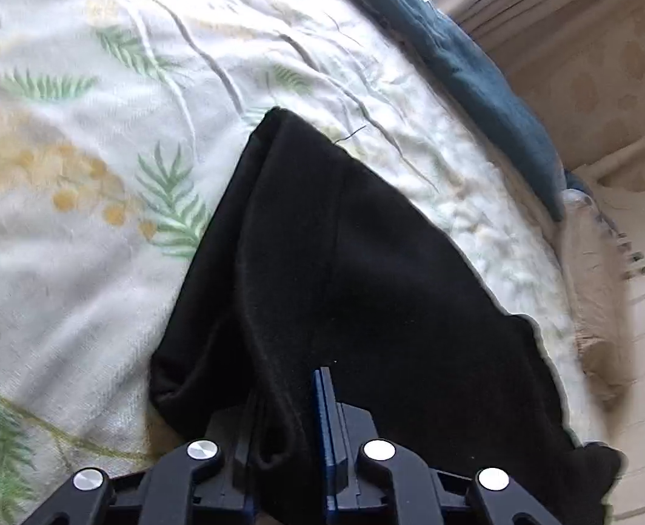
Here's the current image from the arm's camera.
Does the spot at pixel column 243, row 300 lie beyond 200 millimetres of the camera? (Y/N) N
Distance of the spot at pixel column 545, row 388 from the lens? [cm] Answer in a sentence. Looking through the camera, the spot at pixel column 545, row 388 is about 31.4 centimetres away.
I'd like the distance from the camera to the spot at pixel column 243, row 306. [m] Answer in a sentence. The spot at pixel column 243, row 306 has a depth from the camera of 0.104 metres.
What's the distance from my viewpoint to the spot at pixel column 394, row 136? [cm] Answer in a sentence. Seen from the camera, the spot at pixel column 394, row 136 lies at a depth of 32.2 centimetres.
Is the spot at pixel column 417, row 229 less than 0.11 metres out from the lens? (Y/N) N
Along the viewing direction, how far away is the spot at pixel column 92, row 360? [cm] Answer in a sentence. From the lens, the spot at pixel column 92, row 360 is about 8.6 centimetres away.
